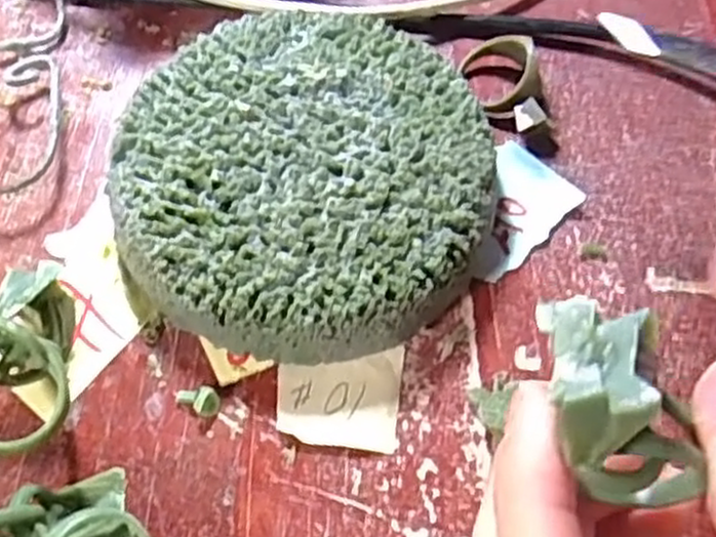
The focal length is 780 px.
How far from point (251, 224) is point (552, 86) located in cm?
11.2

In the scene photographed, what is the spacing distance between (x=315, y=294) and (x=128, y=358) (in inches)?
2.14

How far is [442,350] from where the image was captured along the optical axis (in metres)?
0.207

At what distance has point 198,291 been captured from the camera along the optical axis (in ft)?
0.627

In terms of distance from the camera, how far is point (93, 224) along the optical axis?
0.713 feet

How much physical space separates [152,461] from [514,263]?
10.9 cm

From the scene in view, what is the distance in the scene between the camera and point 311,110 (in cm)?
20.9

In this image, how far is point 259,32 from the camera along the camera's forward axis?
0.222m

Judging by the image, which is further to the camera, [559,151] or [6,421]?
[559,151]

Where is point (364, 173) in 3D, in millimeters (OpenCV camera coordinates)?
(2, -25, 202)

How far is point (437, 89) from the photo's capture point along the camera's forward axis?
217 mm

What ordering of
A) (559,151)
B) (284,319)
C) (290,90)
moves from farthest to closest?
(559,151) > (290,90) > (284,319)

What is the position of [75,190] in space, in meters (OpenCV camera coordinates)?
(-0.084, -0.023, 0.224)

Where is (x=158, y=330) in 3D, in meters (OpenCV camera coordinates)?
(-0.053, 0.017, 0.205)

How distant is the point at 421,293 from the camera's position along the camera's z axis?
0.195 m

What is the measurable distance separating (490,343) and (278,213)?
0.212ft

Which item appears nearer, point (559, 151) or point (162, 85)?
point (162, 85)

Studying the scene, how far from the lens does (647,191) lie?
0.232 m

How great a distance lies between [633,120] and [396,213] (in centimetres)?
9.1

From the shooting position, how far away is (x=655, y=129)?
9.53 inches

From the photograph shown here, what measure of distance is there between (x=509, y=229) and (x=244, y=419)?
0.090m

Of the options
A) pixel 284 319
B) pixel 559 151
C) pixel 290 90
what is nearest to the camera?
pixel 284 319
